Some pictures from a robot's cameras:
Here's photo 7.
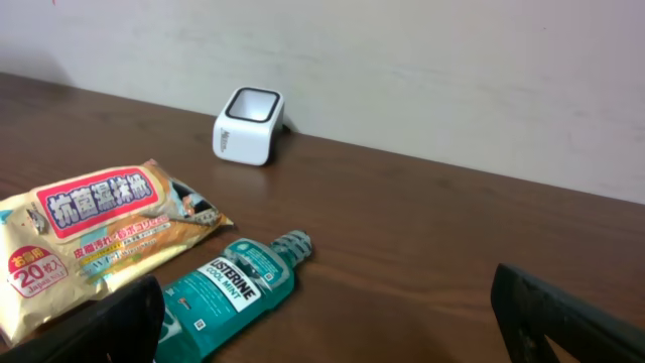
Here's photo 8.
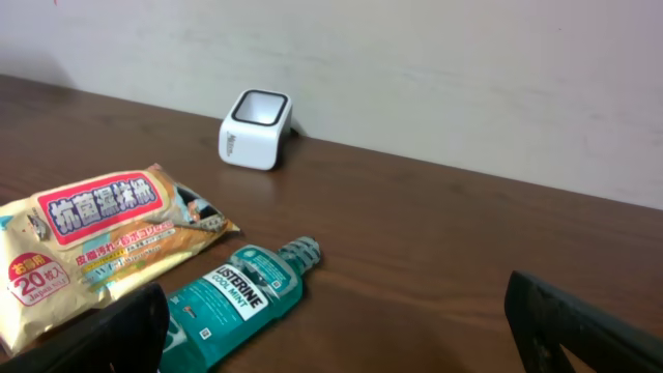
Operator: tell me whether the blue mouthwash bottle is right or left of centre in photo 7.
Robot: Left.
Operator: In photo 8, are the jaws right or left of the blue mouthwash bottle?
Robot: Right.
